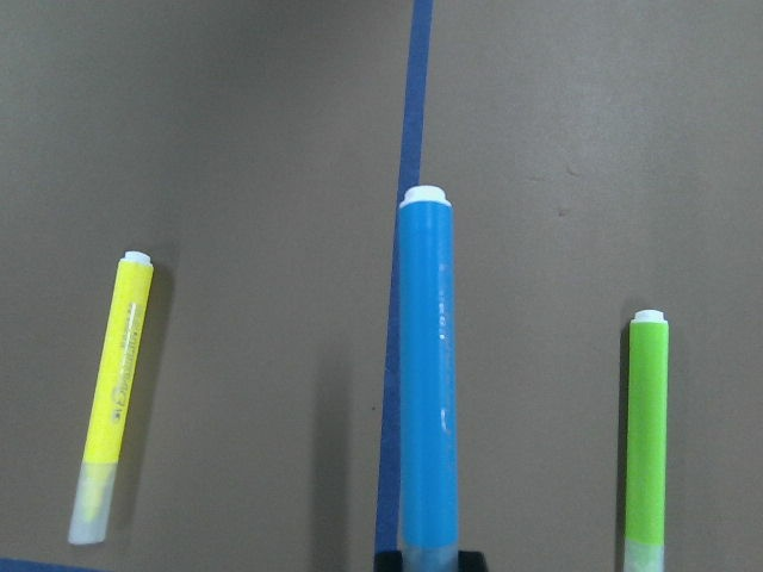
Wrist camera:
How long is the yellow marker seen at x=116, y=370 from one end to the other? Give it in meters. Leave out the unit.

0.135

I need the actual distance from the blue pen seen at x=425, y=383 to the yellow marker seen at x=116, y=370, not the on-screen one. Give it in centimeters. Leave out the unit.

17.5

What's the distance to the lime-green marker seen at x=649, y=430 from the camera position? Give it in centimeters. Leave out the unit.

23.3

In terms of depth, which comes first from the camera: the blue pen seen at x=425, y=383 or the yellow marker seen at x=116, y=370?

blue pen

